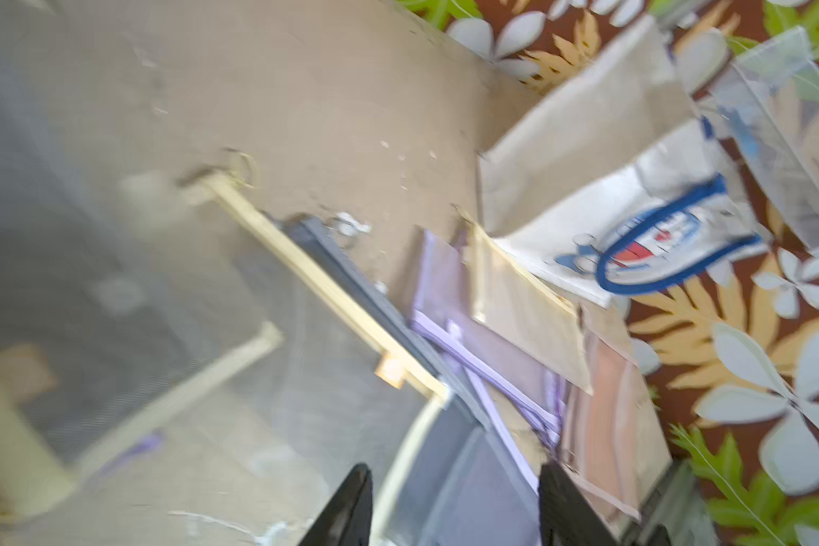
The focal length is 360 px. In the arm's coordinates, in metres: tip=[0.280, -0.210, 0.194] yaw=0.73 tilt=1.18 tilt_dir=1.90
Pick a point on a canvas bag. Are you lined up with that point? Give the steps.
Canvas bag: pixel (615, 210)
Spot straight below the gripper: (244, 501)
Error right in the image ≈ 0.258 m
Error up in the image ≈ 0.259 m
Image right, in the arm's axes = (cos(yaw), sin(yaw)) = (cos(0.73), sin(0.73)) = (0.745, 0.667)
Image up, in the arm's axes = (-sin(yaw), cos(yaw)) = (-0.667, 0.745)
Move = error right × image right + error up × image up = 0.258 × (0.745, 0.667) + 0.259 × (-0.667, 0.745) = (0.019, 0.365) m
Goal = tip + move = (0.280, -0.210) + (0.019, 0.365) = (0.299, 0.155) m
Distance to move = √(0.019² + 0.365²) = 0.365 m
Lined up (within 0.02 m)? 0.365 ≥ 0.02, so no
